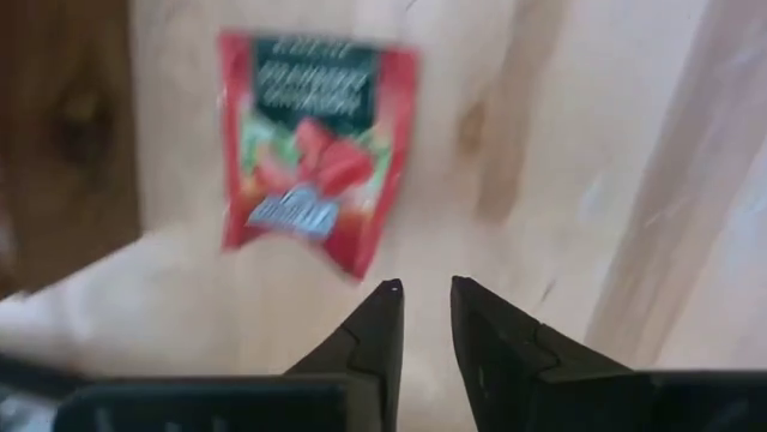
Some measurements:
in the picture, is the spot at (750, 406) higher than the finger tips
No.
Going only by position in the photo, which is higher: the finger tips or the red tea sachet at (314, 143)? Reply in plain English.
The red tea sachet at (314, 143) is higher in the photo.
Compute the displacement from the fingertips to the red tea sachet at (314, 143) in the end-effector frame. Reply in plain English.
35 mm to the left, 35 mm up and 37 mm forward to reach the red tea sachet at (314, 143).
